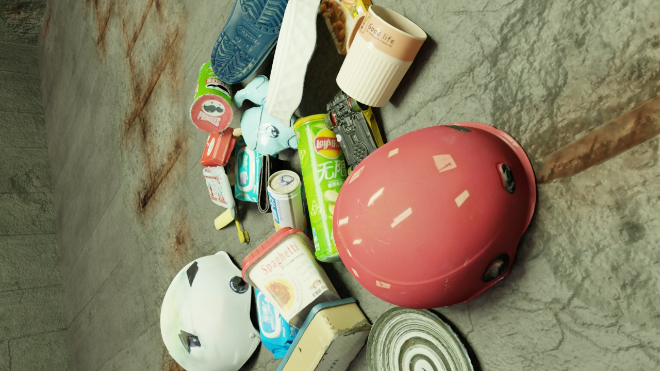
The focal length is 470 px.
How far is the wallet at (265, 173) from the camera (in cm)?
80.8
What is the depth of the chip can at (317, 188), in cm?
71.4
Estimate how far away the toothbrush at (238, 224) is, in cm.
99.6
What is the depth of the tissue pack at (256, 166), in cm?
89.4
